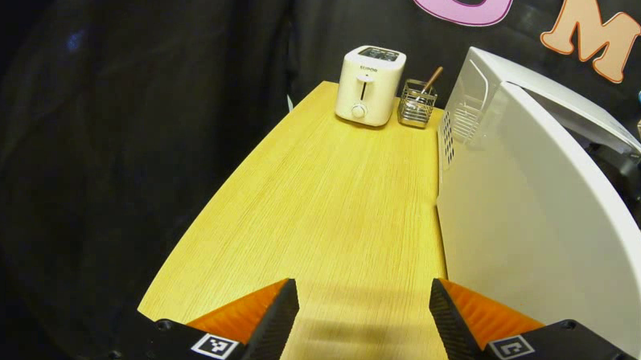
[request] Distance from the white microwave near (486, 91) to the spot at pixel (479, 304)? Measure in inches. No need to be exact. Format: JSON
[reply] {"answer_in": 12}
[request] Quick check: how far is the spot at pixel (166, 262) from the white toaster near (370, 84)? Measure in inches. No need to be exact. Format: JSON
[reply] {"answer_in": 19}
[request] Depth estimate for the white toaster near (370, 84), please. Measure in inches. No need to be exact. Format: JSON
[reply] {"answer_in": 19}
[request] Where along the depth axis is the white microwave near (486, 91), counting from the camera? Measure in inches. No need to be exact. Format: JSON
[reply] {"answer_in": 11}
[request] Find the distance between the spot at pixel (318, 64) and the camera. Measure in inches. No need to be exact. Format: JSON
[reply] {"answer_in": 28}
